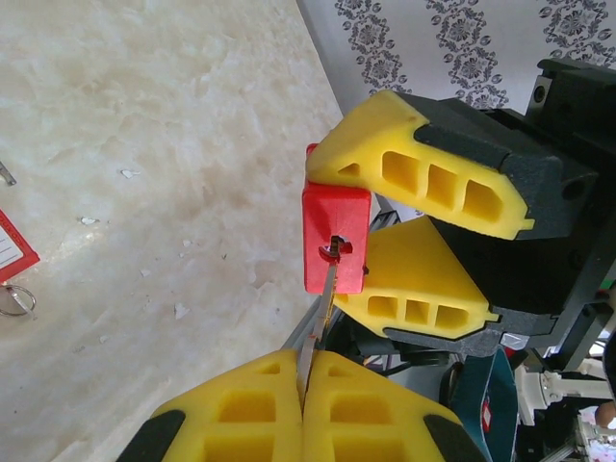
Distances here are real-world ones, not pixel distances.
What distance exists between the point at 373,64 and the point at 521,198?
0.62 m

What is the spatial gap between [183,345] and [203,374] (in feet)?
0.10

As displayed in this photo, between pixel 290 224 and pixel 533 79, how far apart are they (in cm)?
43.6

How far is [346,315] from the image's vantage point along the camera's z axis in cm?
49.9

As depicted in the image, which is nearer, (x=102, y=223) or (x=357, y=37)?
(x=102, y=223)

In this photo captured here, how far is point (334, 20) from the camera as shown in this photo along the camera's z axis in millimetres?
643

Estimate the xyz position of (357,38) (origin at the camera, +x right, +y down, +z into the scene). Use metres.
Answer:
(0.095, -0.334, 0.640)

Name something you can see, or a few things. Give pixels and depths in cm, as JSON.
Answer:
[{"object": "padlock", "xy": [335, 241], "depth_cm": 12.0}, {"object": "key", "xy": [318, 323], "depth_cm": 9.8}]

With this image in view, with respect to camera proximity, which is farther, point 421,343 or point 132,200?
point 132,200

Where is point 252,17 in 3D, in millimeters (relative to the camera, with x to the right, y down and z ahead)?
(-63, -280, 486)

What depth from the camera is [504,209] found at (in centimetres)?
10.5

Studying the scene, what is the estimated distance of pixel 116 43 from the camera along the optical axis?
31.0 cm

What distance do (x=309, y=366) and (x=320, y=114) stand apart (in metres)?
0.54

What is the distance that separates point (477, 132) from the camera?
0.10 m

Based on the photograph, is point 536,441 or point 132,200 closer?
point 132,200

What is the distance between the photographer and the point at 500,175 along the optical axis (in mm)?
100

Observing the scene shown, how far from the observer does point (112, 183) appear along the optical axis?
0.920 feet

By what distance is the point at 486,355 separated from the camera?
13.6 centimetres
